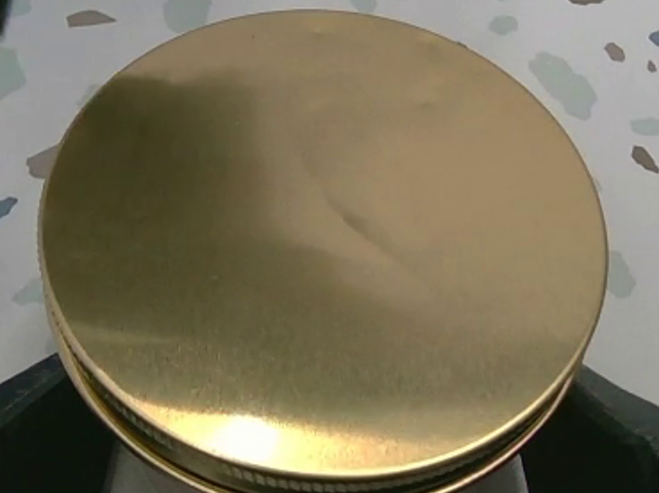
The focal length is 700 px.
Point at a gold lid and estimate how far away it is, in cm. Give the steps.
Position in the image: (325, 233)
Edges: (40, 240), (606, 253)
Size in the image = sqrt((606 - 40)**2 + (253 - 240)**2) = 566 px
Physical size ~ 7.8 cm
Distance = focal length * physical size / size in the image = 700 * 7.8 / 566 = 9.6 cm
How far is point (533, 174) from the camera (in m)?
0.105
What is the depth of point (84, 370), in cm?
8.7
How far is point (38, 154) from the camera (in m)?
0.179
